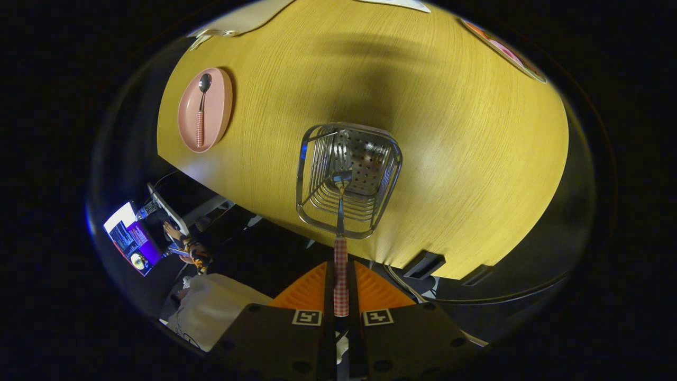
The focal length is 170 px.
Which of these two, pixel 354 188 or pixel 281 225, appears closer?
pixel 354 188

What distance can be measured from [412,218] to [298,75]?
28.9cm

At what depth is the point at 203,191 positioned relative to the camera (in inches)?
44.99

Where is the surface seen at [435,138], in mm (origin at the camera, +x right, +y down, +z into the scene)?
(112, -82, 180)

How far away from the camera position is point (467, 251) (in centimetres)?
24.8

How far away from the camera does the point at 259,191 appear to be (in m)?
0.29

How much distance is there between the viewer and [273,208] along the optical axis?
0.30m

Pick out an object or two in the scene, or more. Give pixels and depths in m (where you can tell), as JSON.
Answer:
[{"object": "table", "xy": [450, 158], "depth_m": 0.186}, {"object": "laptop", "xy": [133, 238]}, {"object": "white sheet", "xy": [402, 3]}, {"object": "pink plate", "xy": [219, 100], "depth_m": 0.206}, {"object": "holder", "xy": [317, 211], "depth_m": 0.275}, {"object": "fork", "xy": [341, 233]}]

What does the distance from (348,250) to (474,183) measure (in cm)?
23.8

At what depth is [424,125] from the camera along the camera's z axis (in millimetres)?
175

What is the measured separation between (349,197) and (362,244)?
0.10 meters

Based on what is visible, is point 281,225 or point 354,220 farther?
point 281,225

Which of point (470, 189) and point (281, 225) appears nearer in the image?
point (470, 189)

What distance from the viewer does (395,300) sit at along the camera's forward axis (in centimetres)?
7.9

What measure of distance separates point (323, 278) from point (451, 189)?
203 millimetres

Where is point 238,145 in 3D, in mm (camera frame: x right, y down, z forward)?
(-185, -106, 253)

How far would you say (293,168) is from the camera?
0.25 m

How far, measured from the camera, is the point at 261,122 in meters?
0.22
